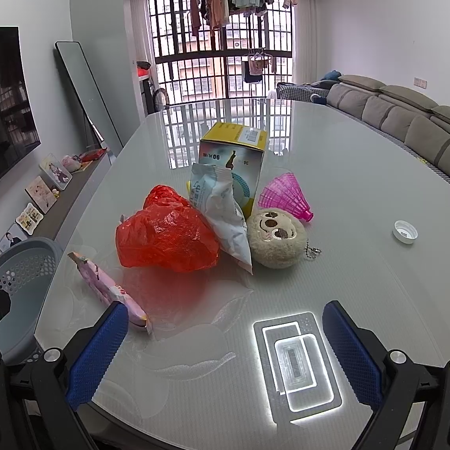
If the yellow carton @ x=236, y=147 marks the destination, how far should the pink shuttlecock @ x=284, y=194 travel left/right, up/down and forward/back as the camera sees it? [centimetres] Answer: 6.7 to the left, 2.9 up, 8.9 back
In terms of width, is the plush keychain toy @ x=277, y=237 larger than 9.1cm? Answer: no
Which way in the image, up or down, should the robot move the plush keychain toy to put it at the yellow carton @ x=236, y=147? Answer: up
